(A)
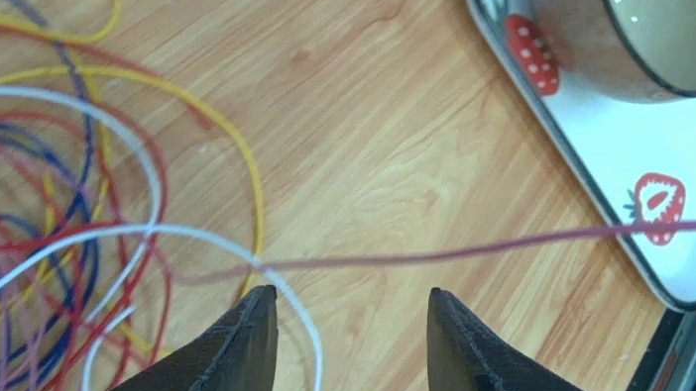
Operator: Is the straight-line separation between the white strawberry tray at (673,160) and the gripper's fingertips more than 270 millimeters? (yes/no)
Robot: Yes
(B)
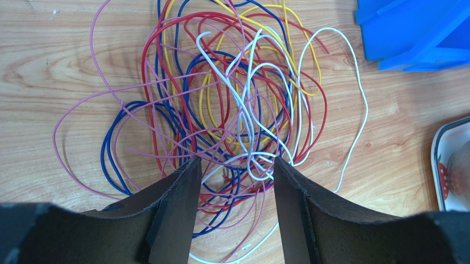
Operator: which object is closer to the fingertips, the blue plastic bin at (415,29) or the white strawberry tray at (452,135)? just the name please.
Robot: The blue plastic bin
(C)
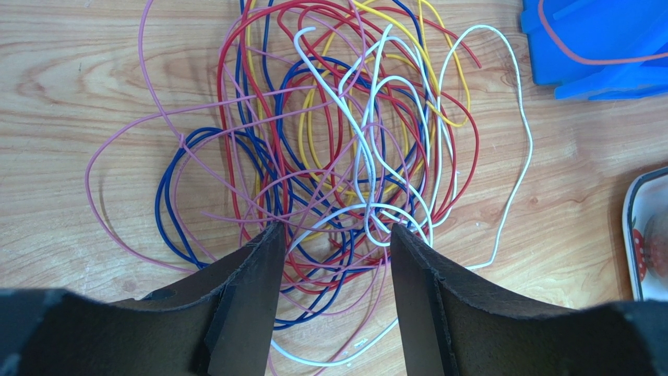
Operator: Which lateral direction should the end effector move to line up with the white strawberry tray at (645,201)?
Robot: Right
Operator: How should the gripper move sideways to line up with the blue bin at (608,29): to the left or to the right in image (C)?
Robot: Right
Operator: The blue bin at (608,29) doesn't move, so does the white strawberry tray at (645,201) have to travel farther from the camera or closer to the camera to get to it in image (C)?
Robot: Closer
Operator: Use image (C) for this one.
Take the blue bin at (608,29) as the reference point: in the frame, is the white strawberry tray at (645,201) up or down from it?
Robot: Down
